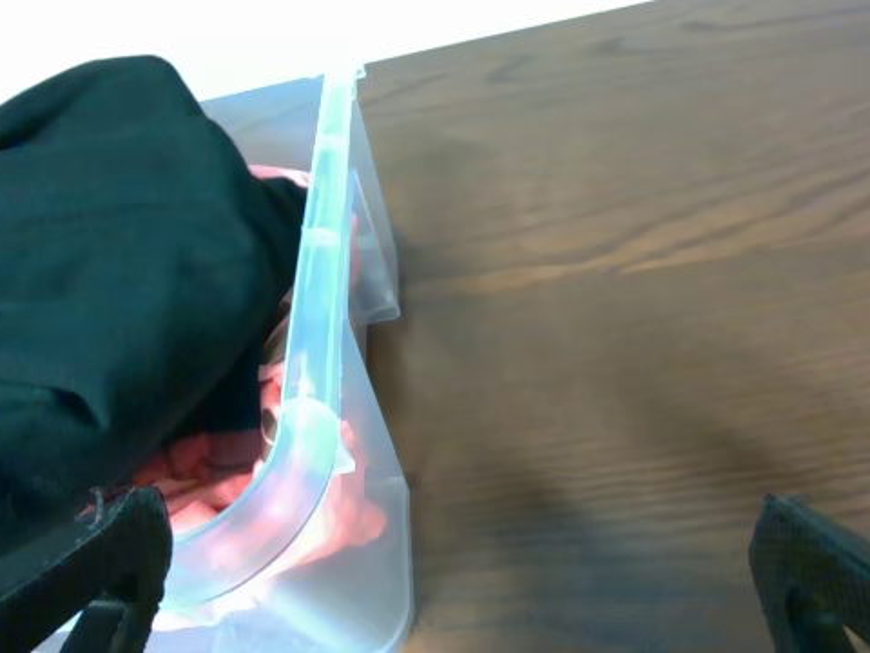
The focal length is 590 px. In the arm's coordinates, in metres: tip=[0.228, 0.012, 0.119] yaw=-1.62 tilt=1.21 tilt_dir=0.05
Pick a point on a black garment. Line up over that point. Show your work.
Black garment: pixel (93, 242)
Spot straight below the gripper: below the picture
Offset right in the picture ≈ -0.116 m
Offset up in the picture ≈ 0.101 m
Picture right, in the arm's axes = (cos(yaw), sin(yaw)) = (cos(-1.62), sin(-1.62)) = (-0.049, -0.999)
Picture up, in the arm's axes = (-sin(yaw), cos(yaw)) = (0.999, -0.049)
Move = offset right · picture right + offset up · picture up = -0.116 · (-0.049, -0.999) + 0.101 · (0.999, -0.049) = (0.107, 0.111) m
Goal = tip + move = (0.228, 0.012) + (0.107, 0.111) = (0.335, 0.123) m
Length of the move = √(0.107² + 0.111²) = 0.154 m
Lined up before the move (within 0.02 m)? 0.154 ≥ 0.02, so no
